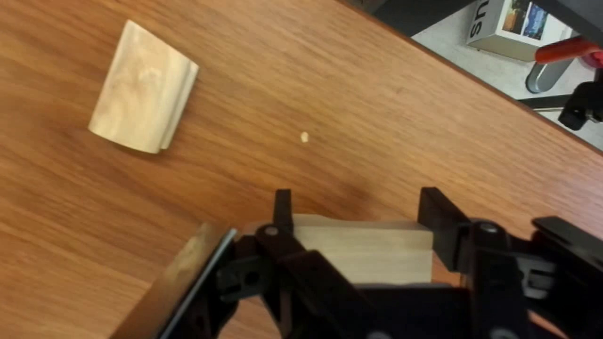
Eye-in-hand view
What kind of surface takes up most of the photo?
It is a brown wooden surface with visible grain.
What's the range from the camera to the block seen at column 372, row 256?
roughly 148 mm
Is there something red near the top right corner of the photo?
Yes, there is.
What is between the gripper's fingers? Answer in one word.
Block
